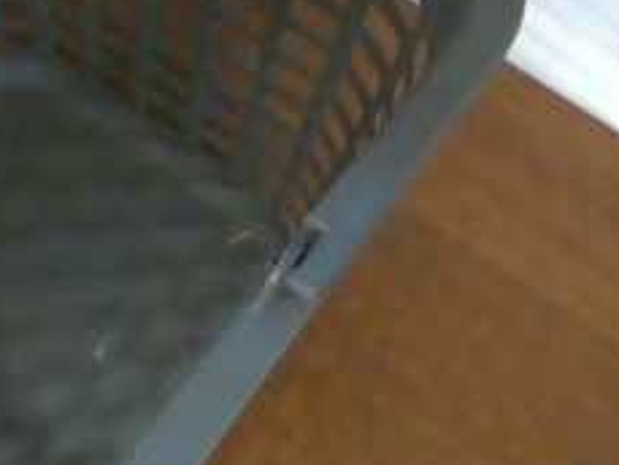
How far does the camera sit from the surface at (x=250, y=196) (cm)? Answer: 51.8
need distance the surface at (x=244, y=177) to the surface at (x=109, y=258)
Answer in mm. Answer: 87
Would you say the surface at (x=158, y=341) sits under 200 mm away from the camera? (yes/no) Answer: No.
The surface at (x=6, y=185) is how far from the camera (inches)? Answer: 19.9
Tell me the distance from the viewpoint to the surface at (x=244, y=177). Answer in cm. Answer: 51.2
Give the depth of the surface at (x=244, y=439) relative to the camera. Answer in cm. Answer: 49.4
